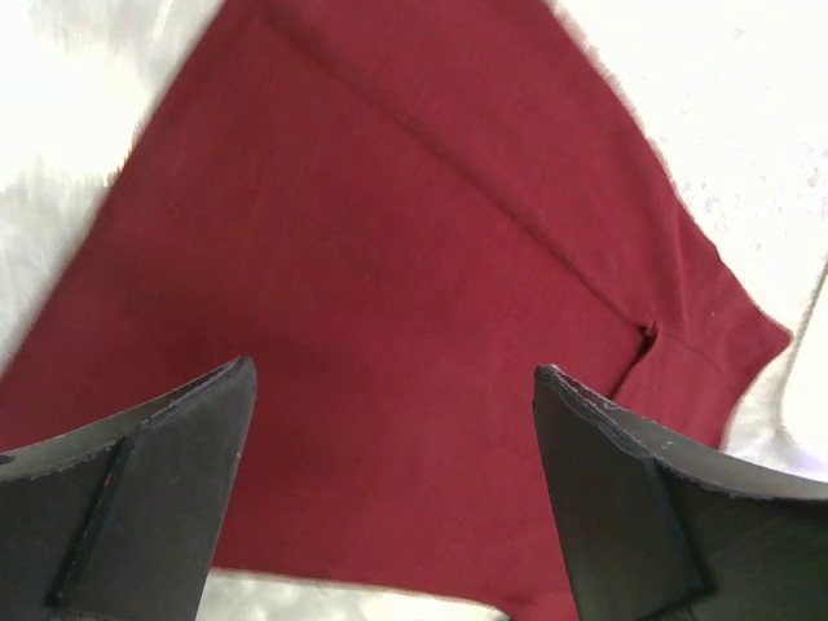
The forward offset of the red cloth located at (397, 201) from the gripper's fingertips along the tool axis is 5.1 inches.
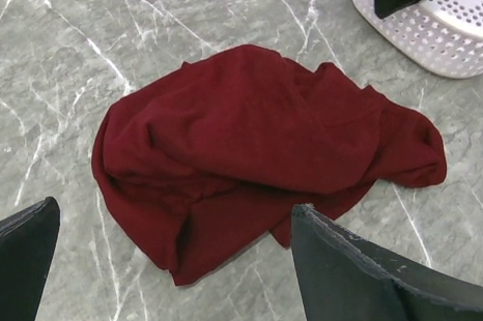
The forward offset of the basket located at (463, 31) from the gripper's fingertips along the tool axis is 10.8 inches.
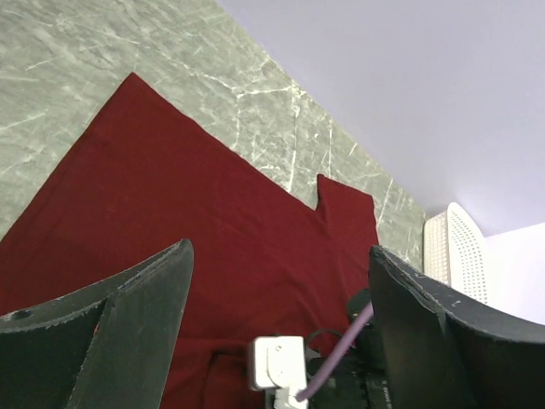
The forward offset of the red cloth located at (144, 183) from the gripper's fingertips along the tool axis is 8.8 inches.
